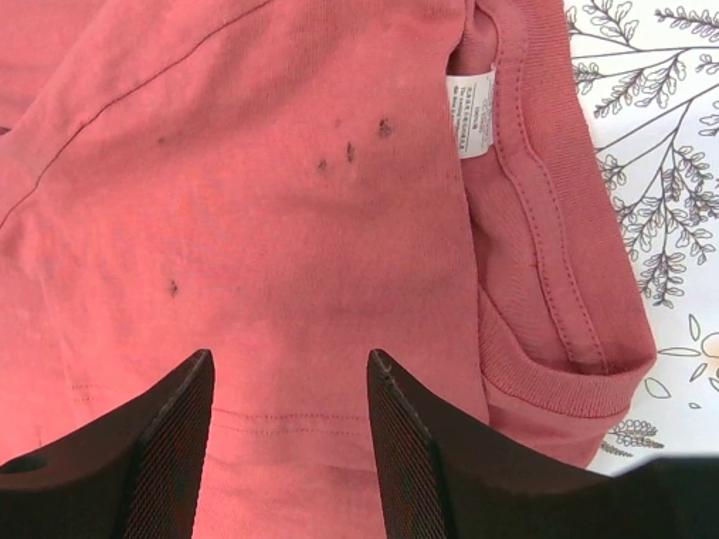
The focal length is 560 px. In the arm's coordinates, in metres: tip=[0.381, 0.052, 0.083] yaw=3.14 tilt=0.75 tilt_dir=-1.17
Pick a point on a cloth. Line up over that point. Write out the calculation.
Cloth: at (134, 156)
Going straight down, the gripper lands at: (348, 313)
Gap right in the image ≈ -0.081 m
Gap up in the image ≈ 0.057 m
Image right, in the arm's axes = (cos(yaw), sin(yaw)) = (cos(3.14), sin(3.14)) = (-1.000, 0.002)
Image up, in the arm's axes = (-sin(yaw), cos(yaw)) = (-0.002, -1.000)
Move = gap right × image right + gap up × image up = -0.081 × (-1.000, 0.002) + 0.057 × (-0.002, -1.000) = (0.081, -0.057) m
Goal = tip + move = (0.381, 0.052) + (0.081, -0.057) = (0.462, -0.005) m
Distance to move = √(0.081² + (-0.057)²) = 0.099 m
Lined up before moving (within 0.02 m)? 0.099 ≥ 0.02, so no
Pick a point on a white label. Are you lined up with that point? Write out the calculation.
White label: at (471, 92)
Going straight down, the gripper lands at: (348, 313)
Gap right in the image ≈ 0.040 m
Gap up in the image ≈ 0.073 m
Image right, in the arm's axes = (cos(yaw), sin(yaw)) = (cos(3.14), sin(3.14)) = (-1.000, 0.002)
Image up, in the arm's axes = (-sin(yaw), cos(yaw)) = (-0.002, -1.000)
Move = gap right × image right + gap up × image up = 0.040 × (-1.000, 0.002) + 0.073 × (-0.002, -1.000) = (-0.040, -0.073) m
Goal = tip + move = (0.381, 0.052) + (-0.040, -0.073) = (0.341, -0.021) m
Distance to move = √((-0.040)² + (-0.073)²) = 0.083 m
Lined up (within 0.02 m)? 0.083 ≥ 0.02, so no
